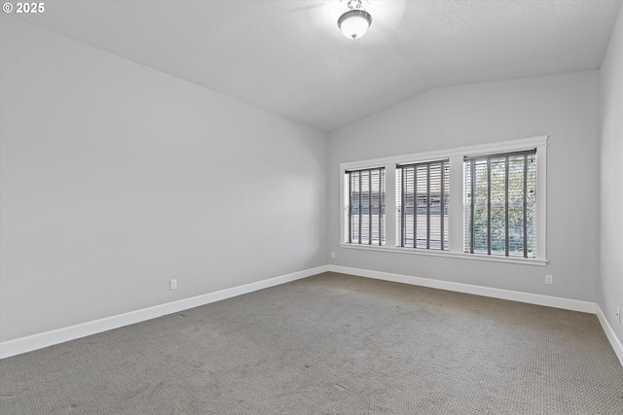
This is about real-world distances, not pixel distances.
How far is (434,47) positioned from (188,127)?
315 cm

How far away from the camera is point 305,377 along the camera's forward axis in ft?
7.66

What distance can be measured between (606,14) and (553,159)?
1693 mm

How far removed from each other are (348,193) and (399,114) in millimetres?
1741

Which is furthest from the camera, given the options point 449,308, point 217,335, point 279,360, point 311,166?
point 311,166

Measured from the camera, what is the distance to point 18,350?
9.00 feet

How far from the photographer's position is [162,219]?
374 centimetres

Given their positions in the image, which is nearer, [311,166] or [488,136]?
[488,136]

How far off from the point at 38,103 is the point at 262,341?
10.0ft

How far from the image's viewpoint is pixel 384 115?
5.45 metres

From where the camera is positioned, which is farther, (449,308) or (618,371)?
(449,308)

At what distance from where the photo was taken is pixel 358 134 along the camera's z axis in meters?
5.82

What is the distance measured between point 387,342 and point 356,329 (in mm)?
397

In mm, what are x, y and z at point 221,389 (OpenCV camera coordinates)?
(-636, 1285, 2193)

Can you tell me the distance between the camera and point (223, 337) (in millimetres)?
3064

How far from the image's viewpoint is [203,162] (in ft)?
13.7

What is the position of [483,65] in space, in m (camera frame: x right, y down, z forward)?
(2.15, -1.78, 3.89)

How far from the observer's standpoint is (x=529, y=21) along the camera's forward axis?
9.62ft

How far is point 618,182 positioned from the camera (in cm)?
261

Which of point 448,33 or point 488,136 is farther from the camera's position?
point 488,136

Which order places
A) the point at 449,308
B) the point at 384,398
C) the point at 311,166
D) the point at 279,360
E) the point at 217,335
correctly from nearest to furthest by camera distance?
the point at 384,398, the point at 279,360, the point at 217,335, the point at 449,308, the point at 311,166

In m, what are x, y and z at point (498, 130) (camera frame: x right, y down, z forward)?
(2.60, -1.07, 4.31)

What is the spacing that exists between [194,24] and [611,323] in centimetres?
486
